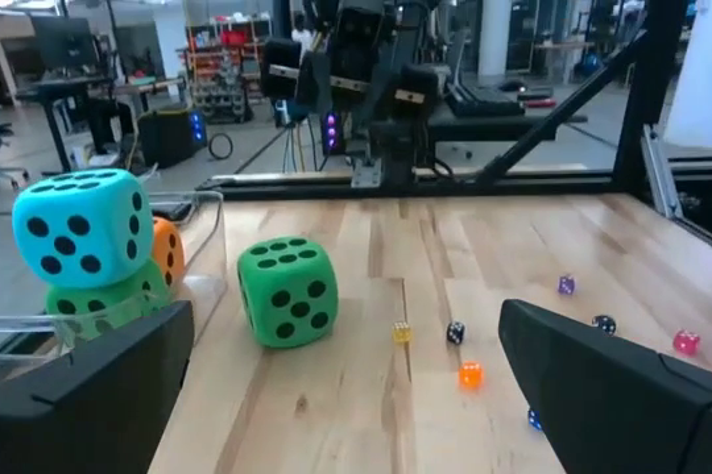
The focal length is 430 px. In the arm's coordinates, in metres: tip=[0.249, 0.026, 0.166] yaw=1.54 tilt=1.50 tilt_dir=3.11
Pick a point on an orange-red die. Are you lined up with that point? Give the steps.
Orange-red die: at (168, 250)
Going straight down, the gripper lands: below the image
Offset right in the image ≈ -0.179 m
Offset up in the image ≈ 0.335 m
Image right, in the arm's axes = (cos(yaw), sin(yaw)) = (cos(1.54), sin(1.54)) = (0.031, 1.000)
Image up, in the arm's axes = (-sin(yaw), cos(yaw)) = (-1.000, 0.031)
Move = offset right * image right + offset up * image up = -0.179 * (0.031, 1.000) + 0.335 * (-1.000, 0.031) = (-0.341, -0.169) m
New position = tip + move = (0.249, 0.026) + (-0.341, -0.169) = (-0.092, -0.143) m
Distance to move = sqrt((-0.341)^2 + (-0.169)^2) = 0.381 m
Lined up (within 0.02 m)? 0.381 >= 0.02, so no
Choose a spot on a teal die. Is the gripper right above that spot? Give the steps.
Teal die: at (83, 212)
Going straight down, the gripper lands: below the image
Offset right in the image ≈ -0.181 m
Offset up in the image ≈ 0.204 m
Image right, in the arm's axes = (cos(yaw), sin(yaw)) = (cos(1.54), sin(1.54)) = (0.031, 1.000)
Image up, in the arm's axes = (-sin(yaw), cos(yaw)) = (-1.000, 0.031)
Move = offset right * image right + offset up * image up = -0.181 * (0.031, 1.000) + 0.204 * (-1.000, 0.031) = (-0.210, -0.175) m
New position = tip + move = (0.249, 0.026) + (-0.210, -0.175) = (0.039, -0.149) m
Distance to move = sqrt((-0.210)^2 + (-0.175)^2) = 0.273 m
Lined up (within 0.02 m)? 0.273 >= 0.02, so no
